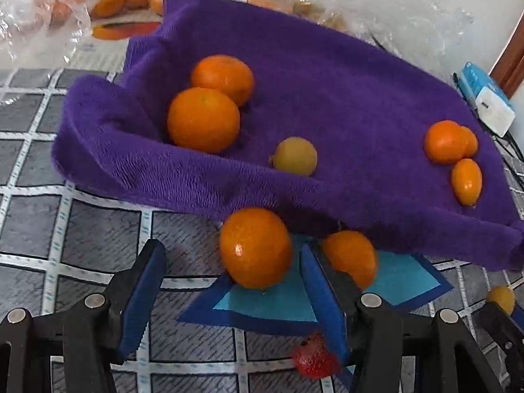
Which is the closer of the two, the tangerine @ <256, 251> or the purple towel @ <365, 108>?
The tangerine
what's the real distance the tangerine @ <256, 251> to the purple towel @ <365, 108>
0.184 m
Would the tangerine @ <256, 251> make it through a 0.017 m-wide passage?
No
